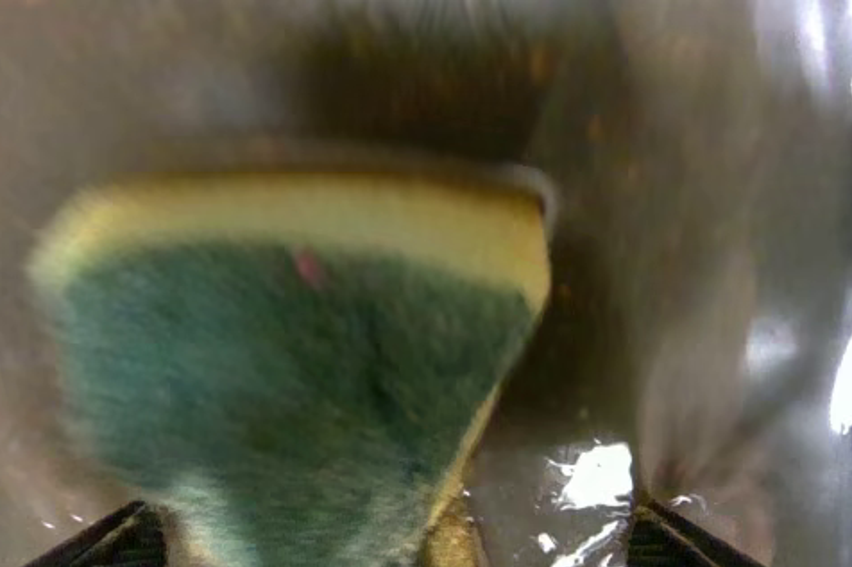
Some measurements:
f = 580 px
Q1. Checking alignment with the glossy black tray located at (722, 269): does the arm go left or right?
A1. Right

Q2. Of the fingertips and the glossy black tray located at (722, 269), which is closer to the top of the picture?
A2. The glossy black tray located at (722, 269)

